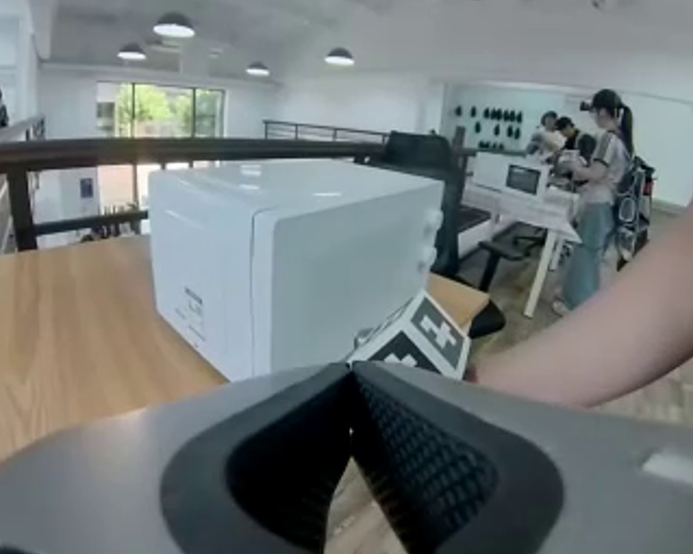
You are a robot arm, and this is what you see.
**Question:** Can you see whether the spot at 444,237 or the spot at 281,72 is farther from the camera? Reply in plain English.
**Answer:** Of the spot at 444,237 and the spot at 281,72, the one sitting further away is the spot at 281,72.

**Question:** Range to the spot at 644,51? Reply in plain English.
**Answer:** The range from the camera to the spot at 644,51 is 2.93 m.

**Question:** Using depth, how far is the spot at 444,237 from the spot at 281,72? Reply in plain English.
**Answer:** Between the spot at 444,237 and the spot at 281,72, the distance is 6.06 m.

**Question:** For this photo, is the spot at 429,337 or the spot at 68,148 closer to the camera? Reply in plain English.
**Answer:** Between the spot at 429,337 and the spot at 68,148, the one closer to the camera is the spot at 429,337.

